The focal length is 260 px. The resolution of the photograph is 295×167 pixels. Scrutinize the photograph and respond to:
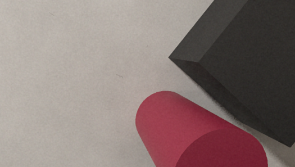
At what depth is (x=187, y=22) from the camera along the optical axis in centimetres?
12.7

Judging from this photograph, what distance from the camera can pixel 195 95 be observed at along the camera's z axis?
0.13m

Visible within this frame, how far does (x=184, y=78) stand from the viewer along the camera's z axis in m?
0.13

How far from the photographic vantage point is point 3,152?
11.8 centimetres

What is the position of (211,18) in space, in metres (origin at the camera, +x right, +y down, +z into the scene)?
(0.027, -0.028, 0.113)

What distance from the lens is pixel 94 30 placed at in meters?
0.12

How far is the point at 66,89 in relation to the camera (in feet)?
0.39

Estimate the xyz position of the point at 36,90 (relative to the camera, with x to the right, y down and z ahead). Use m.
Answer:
(-0.050, 0.003, 0.117)

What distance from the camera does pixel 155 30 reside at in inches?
4.90

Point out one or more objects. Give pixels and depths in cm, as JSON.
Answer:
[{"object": "cylinder", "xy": [201, 158], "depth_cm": 7.0}, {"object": "block", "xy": [284, 42], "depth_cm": 9.8}]

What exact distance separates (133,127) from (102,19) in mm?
54

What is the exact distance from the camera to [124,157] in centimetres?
13.0
